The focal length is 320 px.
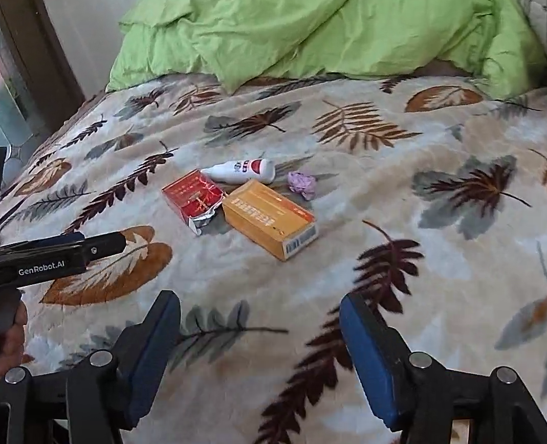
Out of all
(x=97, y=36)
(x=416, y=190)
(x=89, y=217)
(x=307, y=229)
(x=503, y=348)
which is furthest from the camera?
(x=97, y=36)

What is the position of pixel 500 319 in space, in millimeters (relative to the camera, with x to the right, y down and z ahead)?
(185, 80, 198)

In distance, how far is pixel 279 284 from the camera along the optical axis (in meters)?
0.270

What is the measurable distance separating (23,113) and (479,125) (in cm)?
132.5

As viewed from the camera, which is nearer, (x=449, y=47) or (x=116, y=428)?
(x=116, y=428)

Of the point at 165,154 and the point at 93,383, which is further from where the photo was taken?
the point at 165,154

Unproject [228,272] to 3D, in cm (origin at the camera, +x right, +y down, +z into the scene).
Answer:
(-4.2, 4.7, 28.9)

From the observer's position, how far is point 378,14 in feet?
1.669

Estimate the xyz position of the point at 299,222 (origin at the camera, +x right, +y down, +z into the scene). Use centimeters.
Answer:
(2.3, 0.1, 28.5)

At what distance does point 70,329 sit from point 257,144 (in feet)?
1.131

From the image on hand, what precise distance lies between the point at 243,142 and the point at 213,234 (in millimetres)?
179

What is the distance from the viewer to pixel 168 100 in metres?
0.641

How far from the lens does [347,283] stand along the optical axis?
10.16 inches

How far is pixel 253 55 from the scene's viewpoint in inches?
22.51

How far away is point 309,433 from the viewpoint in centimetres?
17.9

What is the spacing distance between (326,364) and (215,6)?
68.5 centimetres

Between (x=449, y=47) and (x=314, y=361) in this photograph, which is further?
(x=449, y=47)

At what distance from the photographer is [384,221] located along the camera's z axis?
303mm

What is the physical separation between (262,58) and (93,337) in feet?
1.869

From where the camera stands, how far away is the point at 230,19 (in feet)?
1.794

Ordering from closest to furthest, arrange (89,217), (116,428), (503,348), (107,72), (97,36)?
(116,428) < (503,348) < (89,217) < (97,36) < (107,72)

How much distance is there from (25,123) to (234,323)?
1154 millimetres

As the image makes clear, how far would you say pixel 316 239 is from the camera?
0.302 meters
